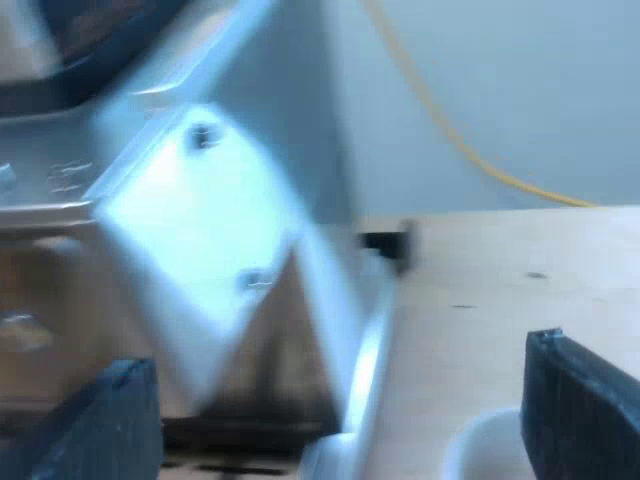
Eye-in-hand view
I'd like to know how much farther the spot at pixel (339, 295) is than the spot at pixel (196, 64) from where the camera is. (in cm) Format: JSON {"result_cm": 15.9}
What's the distance from my viewpoint to the spot at pixel (107, 20)? (in cm) Format: JSON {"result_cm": 24.6}
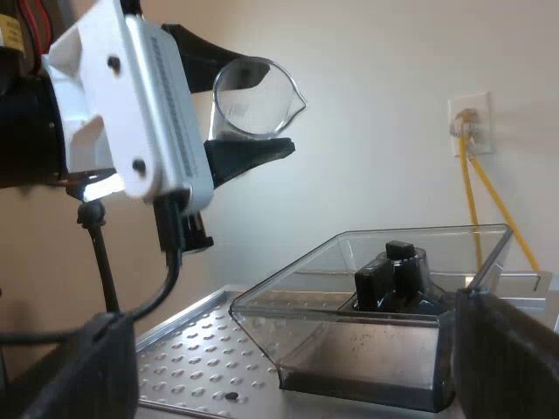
I'd like to know how much farther the spot at pixel (311, 244) is than the spot at pixel (520, 165) from where the camera is. (in cm) Format: JSON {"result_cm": 28.1}
What's the distance from my viewpoint to the spot at pixel (425, 199)? (in cm) Format: JSON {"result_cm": 108.9}
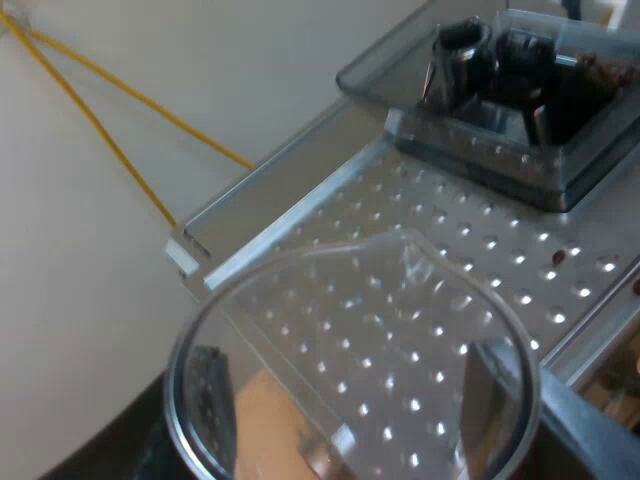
What's the distance from my viewpoint to the spot at pixel (108, 283)? (in cm) Format: JSON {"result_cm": 103.1}
